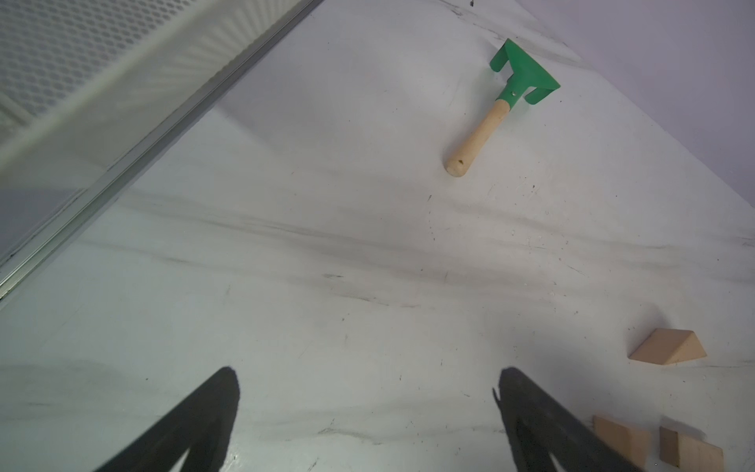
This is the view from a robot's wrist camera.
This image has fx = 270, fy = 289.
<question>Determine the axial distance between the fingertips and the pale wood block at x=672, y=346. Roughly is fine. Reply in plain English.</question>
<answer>Along the gripper's pointing direction, the pale wood block at x=672, y=346 lies ahead of the fingertips by 13 cm.</answer>
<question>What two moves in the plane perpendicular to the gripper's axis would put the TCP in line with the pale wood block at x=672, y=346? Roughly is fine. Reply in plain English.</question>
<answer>In the gripper's own frame, pointing the fingers straight at the pale wood block at x=672, y=346 calls for a shift of 30 cm to the right and 13 cm down.</answer>
